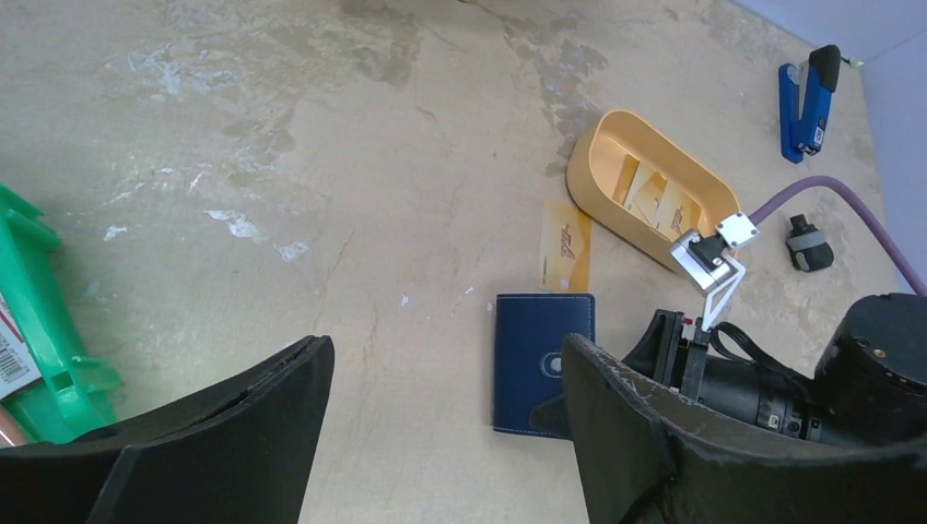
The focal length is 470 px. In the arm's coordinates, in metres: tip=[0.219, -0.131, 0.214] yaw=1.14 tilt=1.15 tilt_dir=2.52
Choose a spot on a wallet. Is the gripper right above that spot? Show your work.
Wallet: pixel (539, 317)
Going straight down, the gripper lands at: (339, 375)
Error right in the image ≈ 0.138 m
Error up in the image ≈ 0.046 m
Image right, in the arm's axes = (cos(yaw), sin(yaw)) = (cos(1.14), sin(1.14)) = (0.418, 0.909)
Image up, in the arm's axes = (-sin(yaw), cos(yaw)) = (-0.909, 0.418)
Move = error right × image right + error up × image up = 0.138 × (0.418, 0.909) + 0.046 × (-0.909, 0.418) = (0.016, 0.145) m
New position = tip + move = (0.219, -0.131) + (0.016, 0.145) = (0.235, 0.014) m
Distance to move = √(0.016² + 0.145²) = 0.146 m
Lined up (within 0.02 m)? 0.146 ≥ 0.02, so no
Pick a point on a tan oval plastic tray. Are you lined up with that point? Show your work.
Tan oval plastic tray: pixel (638, 185)
Going straight down, the gripper lands at: (339, 375)
Error right in the image ≈ 0.276 m
Error up in the image ≈ 0.194 m
Image right, in the arm's axes = (cos(yaw), sin(yaw)) = (cos(1.14), sin(1.14)) = (0.418, 0.909)
Image up, in the arm's axes = (-sin(yaw), cos(yaw)) = (-0.909, 0.418)
Move = error right × image right + error up × image up = 0.276 × (0.418, 0.909) + 0.194 × (-0.909, 0.418) = (-0.061, 0.332) m
New position = tip + move = (0.219, -0.131) + (-0.061, 0.332) = (0.158, 0.201) m
Distance to move = √((-0.061)² + 0.332²) = 0.338 m
Lined up (within 0.02 m)? 0.338 ≥ 0.02, so no
